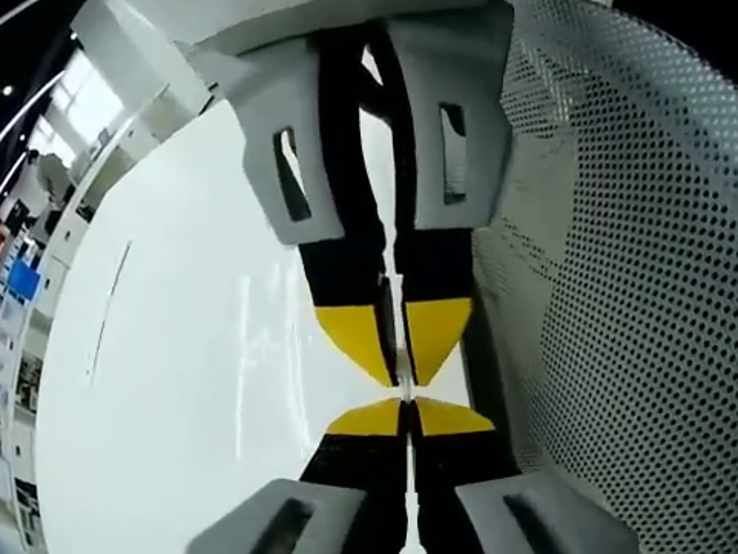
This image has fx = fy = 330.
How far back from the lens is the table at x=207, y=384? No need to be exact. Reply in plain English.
The range from the camera to the table at x=207, y=384 is 27 centimetres.
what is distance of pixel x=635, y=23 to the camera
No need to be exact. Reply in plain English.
The camera sees pixel x=635, y=23 at a depth of 6 centimetres.
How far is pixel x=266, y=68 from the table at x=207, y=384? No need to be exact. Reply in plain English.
The actual distance between pixel x=266, y=68 and the table at x=207, y=384 is close to 28 centimetres.
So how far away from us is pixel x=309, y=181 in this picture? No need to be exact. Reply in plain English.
The distance between the lens and pixel x=309, y=181 is 9 centimetres.
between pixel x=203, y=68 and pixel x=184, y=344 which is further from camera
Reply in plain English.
Depth comparison of pixel x=203, y=68 and pixel x=184, y=344: the farther is pixel x=184, y=344.
